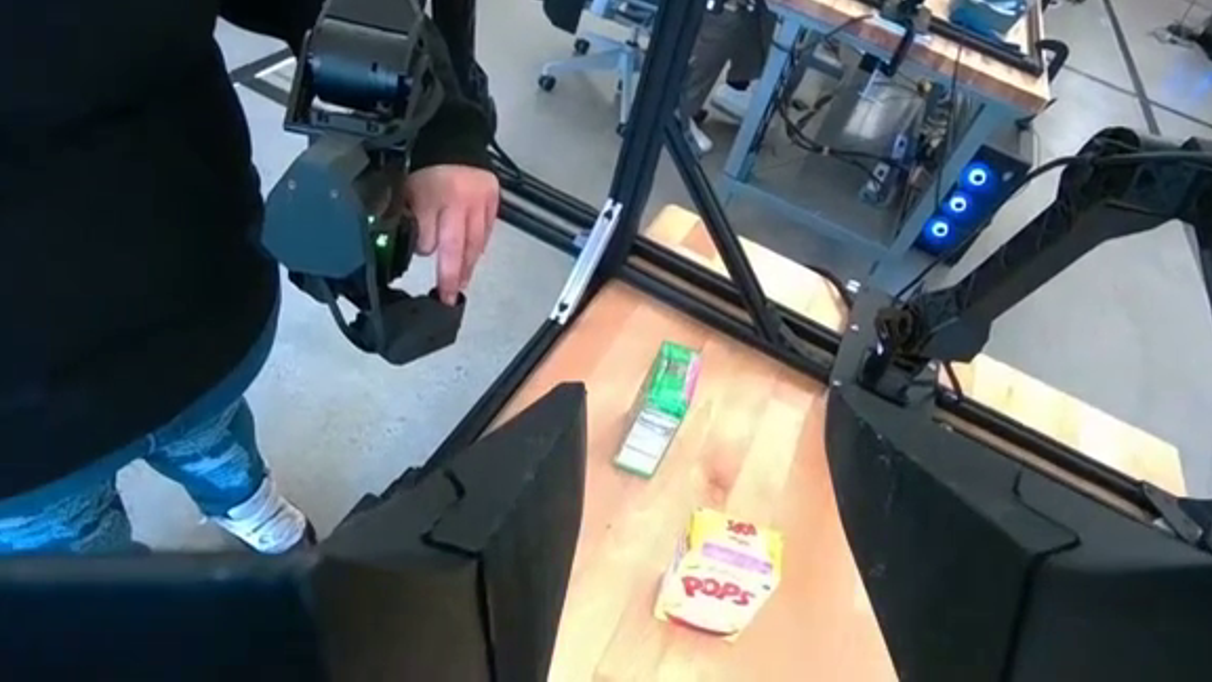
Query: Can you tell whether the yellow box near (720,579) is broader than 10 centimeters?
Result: No.
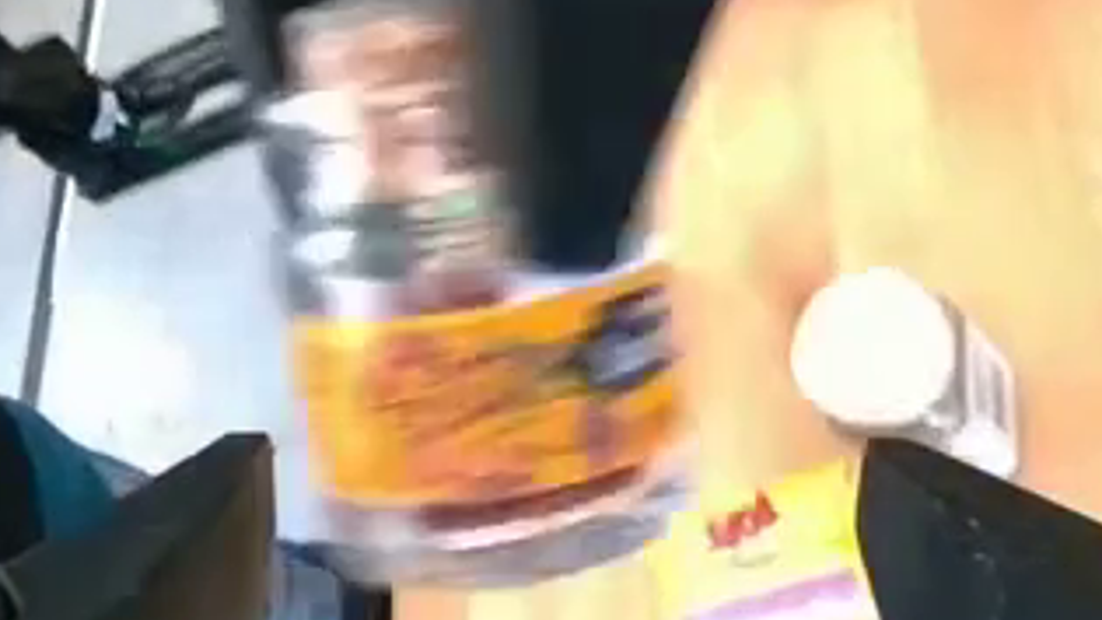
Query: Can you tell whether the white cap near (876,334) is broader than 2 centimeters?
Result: Yes.
